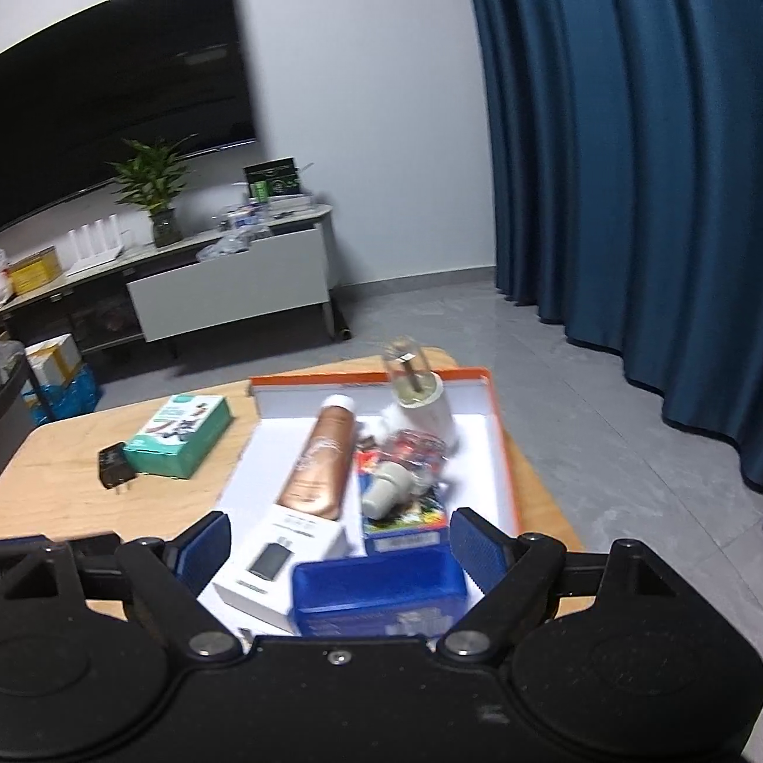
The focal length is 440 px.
Q: Can you estimate how long the white cap located at x=394, y=483 is? (in cm) Round it.
A: 4
Q: Can you tell me whether the blue box located at x=413, y=591 or the white cap located at x=394, y=483 is closer to the camera?
A: blue box
